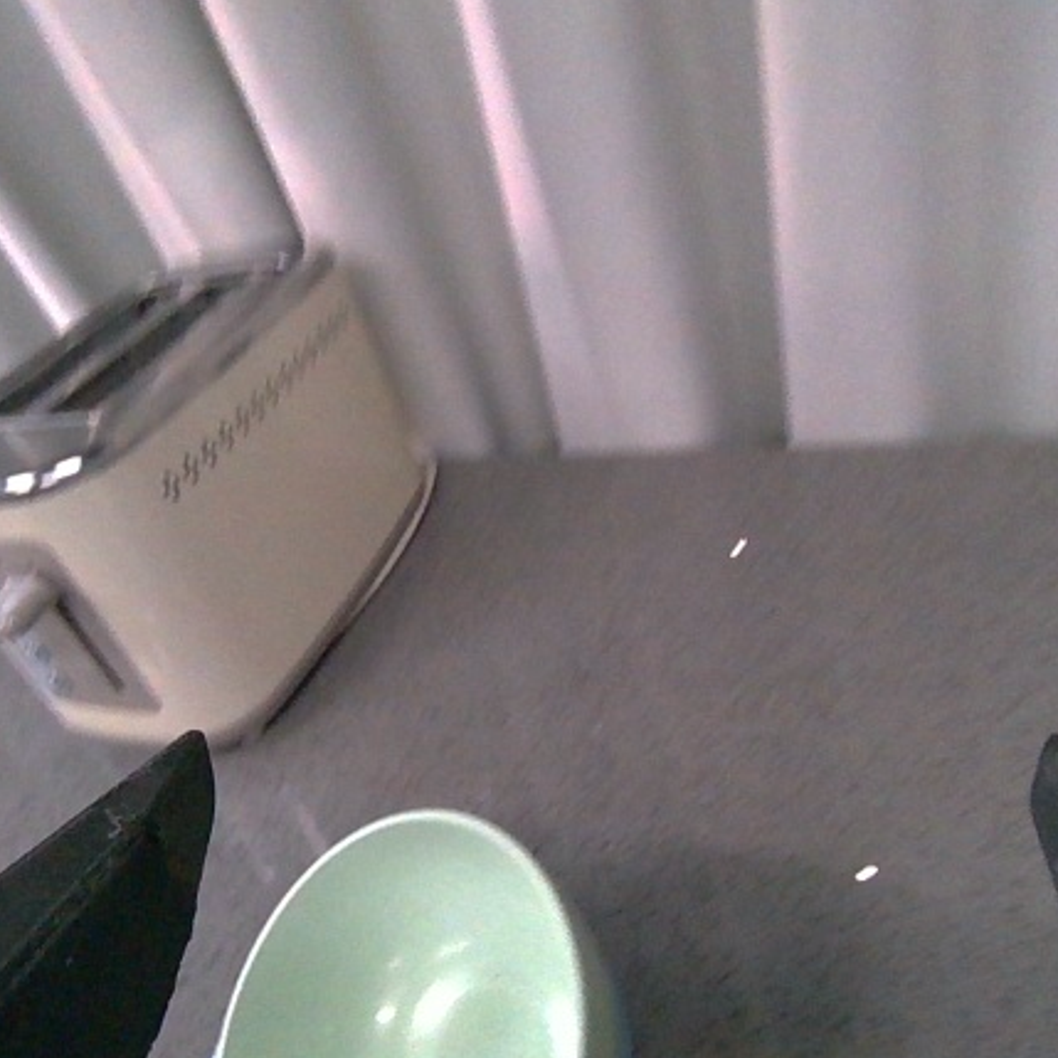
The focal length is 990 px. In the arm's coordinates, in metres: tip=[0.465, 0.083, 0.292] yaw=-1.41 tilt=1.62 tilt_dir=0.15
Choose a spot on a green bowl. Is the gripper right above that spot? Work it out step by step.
Green bowl: pixel (427, 982)
Where the gripper would land: below the picture
Gap right in the picture ≈ -0.095 m
Gap up in the picture ≈ 0.153 m
Picture right, in the arm's axes = (cos(yaw), sin(yaw)) = (cos(-1.41), sin(-1.41)) = (0.160, -0.987)
Picture up, in the arm's axes = (-sin(yaw), cos(yaw)) = (0.987, 0.160)
Move = gap right × picture right + gap up × picture up = -0.095 × (0.160, -0.987) + 0.153 × (0.987, 0.160) = (0.136, 0.118) m
New position = tip + move = (0.465, 0.083) + (0.136, 0.118) = (0.601, 0.201) m
Distance to move = √(0.136² + 0.118²) = 0.180 m
Lined up (within 0.02 m)? 0.180 ≥ 0.02, so no
